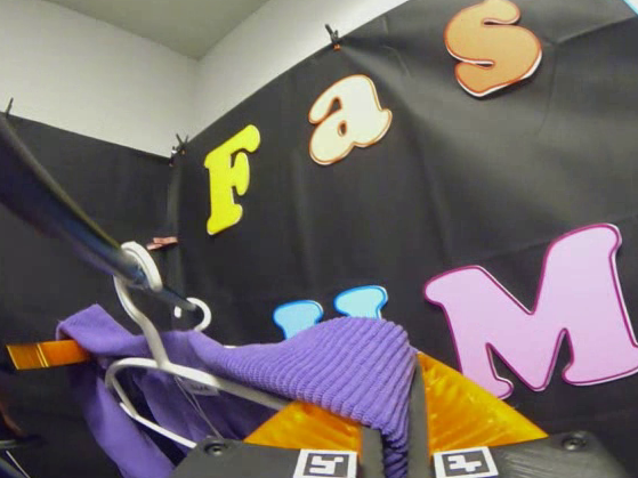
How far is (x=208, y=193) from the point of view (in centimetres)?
109.1

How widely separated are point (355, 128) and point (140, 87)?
65.96 inches

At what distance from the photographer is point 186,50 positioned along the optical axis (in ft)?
6.934

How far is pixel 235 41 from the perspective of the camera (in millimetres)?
1870

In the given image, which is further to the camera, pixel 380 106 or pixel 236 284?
pixel 236 284

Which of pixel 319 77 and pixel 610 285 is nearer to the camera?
pixel 610 285

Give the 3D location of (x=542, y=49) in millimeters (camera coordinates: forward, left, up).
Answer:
(470, -387, 374)

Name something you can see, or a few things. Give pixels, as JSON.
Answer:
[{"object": "hanger", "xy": [154, 362]}]

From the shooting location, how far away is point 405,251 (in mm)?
628

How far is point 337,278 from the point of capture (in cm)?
72.4

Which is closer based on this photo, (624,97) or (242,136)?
(624,97)

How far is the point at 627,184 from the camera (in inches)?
14.88

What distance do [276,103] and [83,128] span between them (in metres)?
1.208

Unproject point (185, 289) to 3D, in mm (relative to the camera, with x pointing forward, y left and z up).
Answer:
(1113, 431, -192)

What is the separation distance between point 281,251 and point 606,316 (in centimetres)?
66.9

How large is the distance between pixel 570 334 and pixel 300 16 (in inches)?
71.01

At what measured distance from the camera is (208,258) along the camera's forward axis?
104.7 centimetres

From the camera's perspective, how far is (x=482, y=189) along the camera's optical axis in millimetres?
540
